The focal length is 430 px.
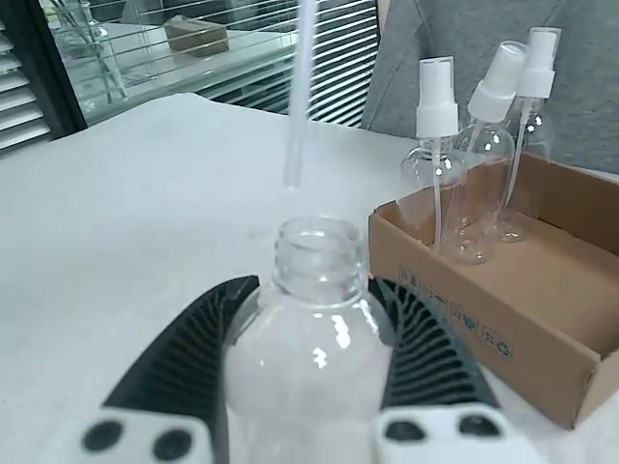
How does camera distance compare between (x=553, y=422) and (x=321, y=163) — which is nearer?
(x=553, y=422)

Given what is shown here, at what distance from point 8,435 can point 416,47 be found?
0.477 metres

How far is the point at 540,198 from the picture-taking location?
0.349 m

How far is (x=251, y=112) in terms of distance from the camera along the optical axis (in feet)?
2.254

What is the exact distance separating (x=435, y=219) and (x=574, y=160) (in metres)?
0.191

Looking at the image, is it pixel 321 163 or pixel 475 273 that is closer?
pixel 475 273

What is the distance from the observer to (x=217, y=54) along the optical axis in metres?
0.933

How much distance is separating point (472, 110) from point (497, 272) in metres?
0.119

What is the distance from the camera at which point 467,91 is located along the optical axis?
441 mm

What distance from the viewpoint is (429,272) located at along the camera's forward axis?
0.259 m

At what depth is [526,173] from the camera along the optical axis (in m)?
0.332

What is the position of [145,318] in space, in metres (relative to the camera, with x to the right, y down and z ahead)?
(-0.120, 0.060, 0.307)

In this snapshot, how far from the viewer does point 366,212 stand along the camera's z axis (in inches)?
16.06

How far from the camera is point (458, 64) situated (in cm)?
43.4

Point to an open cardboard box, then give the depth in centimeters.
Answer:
(485, 308), 22.9 centimeters

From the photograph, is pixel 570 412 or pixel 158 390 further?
pixel 570 412

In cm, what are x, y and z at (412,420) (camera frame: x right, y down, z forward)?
(1.7, 3.3, 7.8)

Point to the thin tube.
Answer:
(300, 96)

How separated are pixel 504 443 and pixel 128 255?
35.5 centimetres
